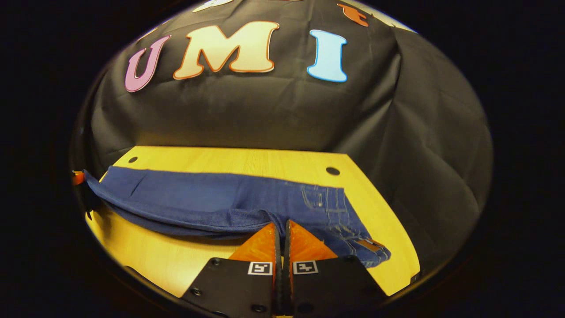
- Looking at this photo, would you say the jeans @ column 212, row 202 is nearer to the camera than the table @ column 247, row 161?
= Yes.
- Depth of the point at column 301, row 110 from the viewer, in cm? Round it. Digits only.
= 49
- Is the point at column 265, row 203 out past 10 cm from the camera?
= Yes.
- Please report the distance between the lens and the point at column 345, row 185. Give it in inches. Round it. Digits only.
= 16
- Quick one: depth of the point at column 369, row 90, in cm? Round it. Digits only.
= 48
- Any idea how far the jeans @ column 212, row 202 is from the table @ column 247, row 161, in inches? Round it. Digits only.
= 9
